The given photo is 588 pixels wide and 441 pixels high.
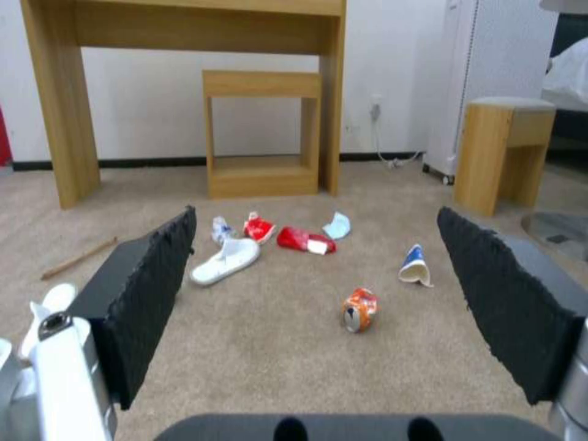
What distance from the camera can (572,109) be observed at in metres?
2.13

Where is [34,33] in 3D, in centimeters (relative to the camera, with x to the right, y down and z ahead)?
(-105.1, -56.5, 116.9)

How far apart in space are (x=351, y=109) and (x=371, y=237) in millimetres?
1160

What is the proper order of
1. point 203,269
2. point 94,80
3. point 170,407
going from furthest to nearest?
point 94,80, point 203,269, point 170,407

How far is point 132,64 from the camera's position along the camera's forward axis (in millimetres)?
1817

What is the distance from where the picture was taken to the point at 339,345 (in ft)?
2.37

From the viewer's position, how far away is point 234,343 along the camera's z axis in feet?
2.36

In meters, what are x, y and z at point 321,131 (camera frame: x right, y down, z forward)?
(0.152, -0.380, 1.683)

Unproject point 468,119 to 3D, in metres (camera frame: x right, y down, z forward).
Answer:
(0.881, -0.381, 1.468)

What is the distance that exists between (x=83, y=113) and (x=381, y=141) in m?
1.92

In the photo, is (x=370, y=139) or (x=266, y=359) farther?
(x=370, y=139)

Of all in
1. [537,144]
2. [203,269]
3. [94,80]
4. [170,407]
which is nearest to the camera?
[170,407]

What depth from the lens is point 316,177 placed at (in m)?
1.58

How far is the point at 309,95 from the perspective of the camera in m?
1.48

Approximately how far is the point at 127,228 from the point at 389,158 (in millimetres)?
1846

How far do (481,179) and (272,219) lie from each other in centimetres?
104.4

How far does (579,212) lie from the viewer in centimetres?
149.1

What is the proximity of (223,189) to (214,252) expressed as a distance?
47.9 centimetres

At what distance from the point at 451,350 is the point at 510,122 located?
999mm

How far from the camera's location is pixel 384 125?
7.286ft

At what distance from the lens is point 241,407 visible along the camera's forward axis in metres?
0.58

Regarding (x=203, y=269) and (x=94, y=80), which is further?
(x=94, y=80)

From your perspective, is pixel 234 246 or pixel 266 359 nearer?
pixel 266 359
